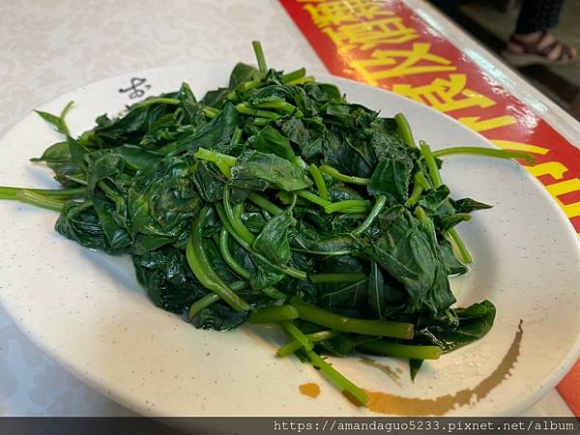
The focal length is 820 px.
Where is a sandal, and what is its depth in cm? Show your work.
Pixel: (538, 51)
Opposite edges: (502, 50), (577, 53)
Size in pixels = √((577 − 502)² + (53 − 50)²) = 75 px
Physical size ≈ 22.0 cm
Distance from the camera = focal length × physical size / size in pixels = 820 × 22.0 / 75 = 240.5 cm
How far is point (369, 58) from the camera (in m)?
1.60
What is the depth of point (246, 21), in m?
1.71
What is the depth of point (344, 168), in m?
1.03
